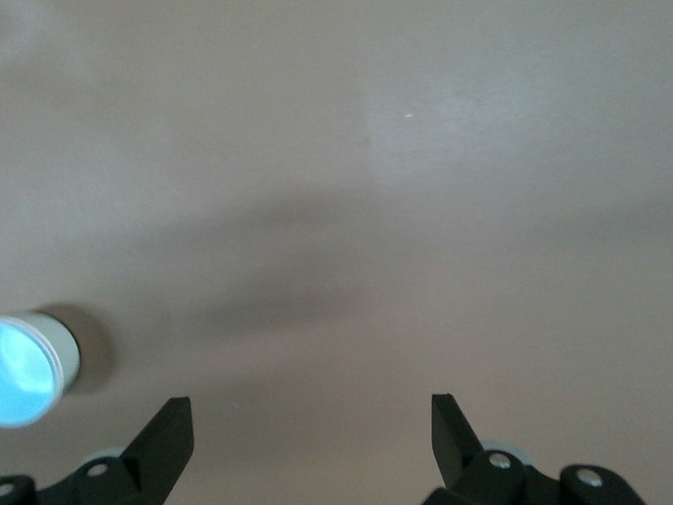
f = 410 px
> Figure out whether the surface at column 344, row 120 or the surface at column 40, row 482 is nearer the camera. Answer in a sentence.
I'd say the surface at column 344, row 120.
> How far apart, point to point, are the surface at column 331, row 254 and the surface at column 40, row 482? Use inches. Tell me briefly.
About 19.3 in apart.
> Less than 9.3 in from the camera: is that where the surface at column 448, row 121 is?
No.
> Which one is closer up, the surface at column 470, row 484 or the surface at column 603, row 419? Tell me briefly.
Closer: the surface at column 470, row 484
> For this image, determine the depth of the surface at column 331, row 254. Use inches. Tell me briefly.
Looks like 17.4 in.
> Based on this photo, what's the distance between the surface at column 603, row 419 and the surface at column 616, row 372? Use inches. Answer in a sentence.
My estimate is 2.3 in.
